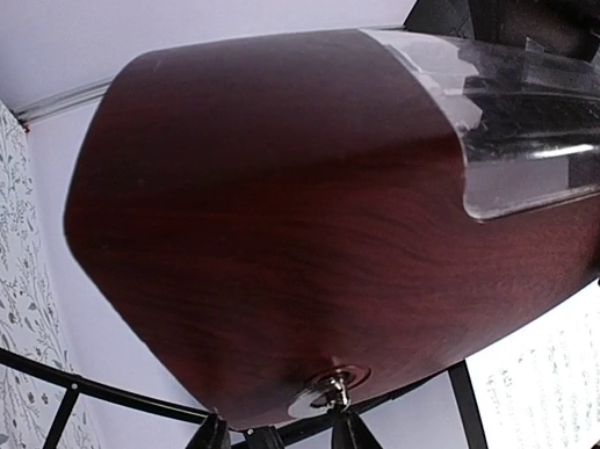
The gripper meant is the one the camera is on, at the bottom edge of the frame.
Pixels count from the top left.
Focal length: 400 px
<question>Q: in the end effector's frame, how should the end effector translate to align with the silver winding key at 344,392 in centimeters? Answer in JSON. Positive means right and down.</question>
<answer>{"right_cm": 1.5, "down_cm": -1.0}</answer>
